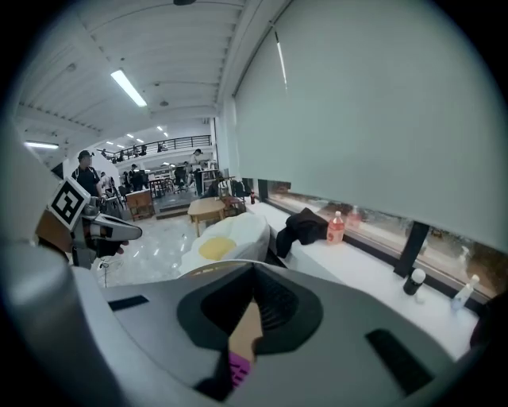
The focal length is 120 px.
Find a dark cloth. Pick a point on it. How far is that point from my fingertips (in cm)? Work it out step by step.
Where the fingertips would meet: at (249, 260), depth ≈ 10.7 cm
Dark cloth: at (305, 226), depth ≈ 70.9 cm
Ahead = object depth - fingertip depth = 70.9 - 10.7 = 60.2 cm
Right of the fingertips ≈ 31.6 cm
Down from the fingertips ≈ 9.0 cm
Straight-line distance = √(ahead² + right² + down²) = √(60.2² + 31.6² + 9.0²) = 68.6 cm
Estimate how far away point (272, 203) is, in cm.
159.0
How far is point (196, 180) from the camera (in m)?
3.526
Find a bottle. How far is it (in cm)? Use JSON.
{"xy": [336, 225], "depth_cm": 65.8}
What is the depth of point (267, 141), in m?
1.217
